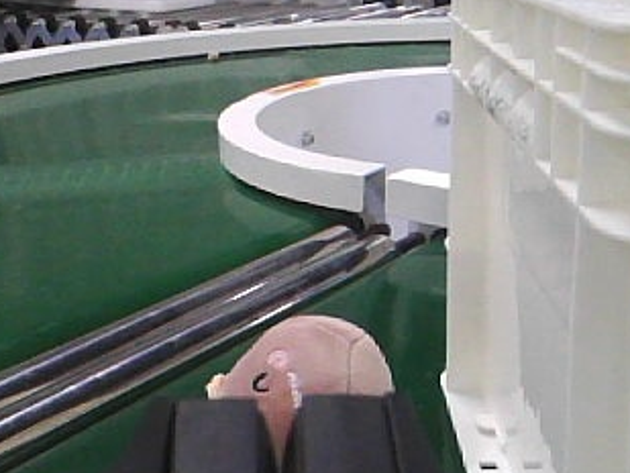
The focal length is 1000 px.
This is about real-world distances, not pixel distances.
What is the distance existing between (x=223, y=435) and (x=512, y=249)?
0.35m

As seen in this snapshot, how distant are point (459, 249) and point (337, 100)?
784 millimetres

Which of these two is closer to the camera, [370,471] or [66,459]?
[370,471]

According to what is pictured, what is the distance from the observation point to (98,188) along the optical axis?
0.97 metres

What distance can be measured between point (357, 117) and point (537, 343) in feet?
2.92

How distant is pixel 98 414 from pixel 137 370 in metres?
0.06

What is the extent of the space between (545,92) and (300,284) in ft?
1.44

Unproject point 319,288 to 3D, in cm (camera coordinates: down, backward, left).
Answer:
(3.7, -71.7, -0.3)

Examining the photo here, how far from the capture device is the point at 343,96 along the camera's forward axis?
50.16 inches

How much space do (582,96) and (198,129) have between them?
3.153ft

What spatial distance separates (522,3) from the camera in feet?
1.06

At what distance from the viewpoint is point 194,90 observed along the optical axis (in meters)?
1.42

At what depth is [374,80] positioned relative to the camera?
1.28 meters

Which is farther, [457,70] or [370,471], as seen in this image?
[457,70]

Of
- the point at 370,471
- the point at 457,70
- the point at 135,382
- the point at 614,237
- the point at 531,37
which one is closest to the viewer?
the point at 370,471

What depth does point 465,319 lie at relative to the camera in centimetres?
51.7

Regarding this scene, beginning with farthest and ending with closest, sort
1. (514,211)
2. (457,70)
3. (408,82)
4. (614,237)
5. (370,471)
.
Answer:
(408,82)
(457,70)
(514,211)
(614,237)
(370,471)

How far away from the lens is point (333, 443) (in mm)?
102

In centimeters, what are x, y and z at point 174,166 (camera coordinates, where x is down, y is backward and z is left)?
(-7.4, -104.4, 14.8)

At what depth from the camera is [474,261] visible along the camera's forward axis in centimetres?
50.3

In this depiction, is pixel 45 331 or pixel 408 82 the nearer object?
pixel 45 331

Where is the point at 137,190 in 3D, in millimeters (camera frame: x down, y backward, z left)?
(-44, -955, 170)

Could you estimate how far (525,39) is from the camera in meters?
0.33
